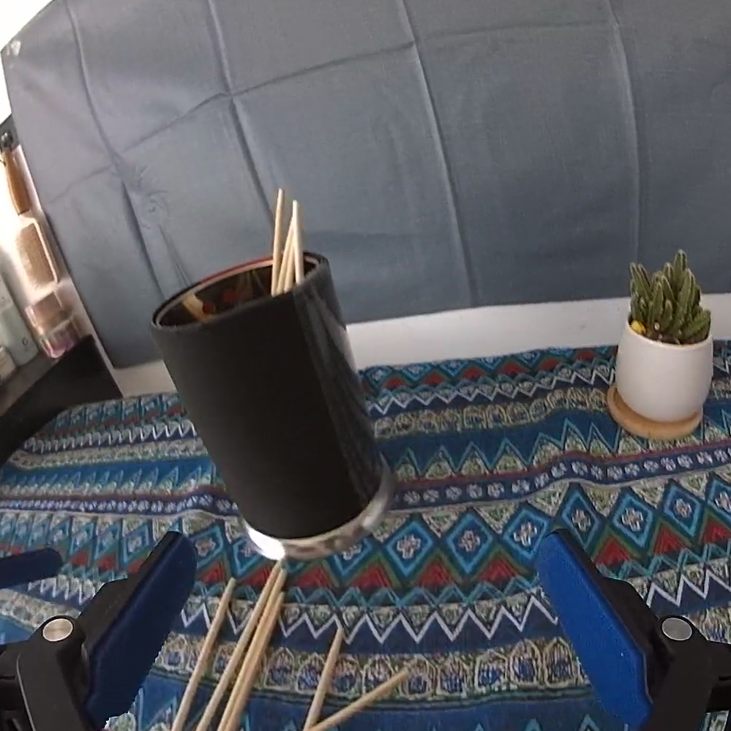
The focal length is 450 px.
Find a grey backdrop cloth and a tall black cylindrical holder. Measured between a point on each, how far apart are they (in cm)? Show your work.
Grey backdrop cloth: at (502, 114), depth: about 35.9 cm
Tall black cylindrical holder: at (266, 378), depth: about 21.5 cm
Gap in the image plane: about 33.4 cm
Depth gap = 35.9 - 21.5 = 14.4 cm
Total distance = sqrt(gap in the image plane^2 + depth gap^2) = sqrt(33.4^2 + 14.4^2) = 36.4 cm
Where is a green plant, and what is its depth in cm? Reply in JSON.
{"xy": [669, 312], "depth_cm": 24.9}
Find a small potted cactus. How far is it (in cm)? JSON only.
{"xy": [664, 349], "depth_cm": 24.6}
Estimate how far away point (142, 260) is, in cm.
54.7
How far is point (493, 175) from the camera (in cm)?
40.1
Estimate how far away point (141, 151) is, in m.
0.450
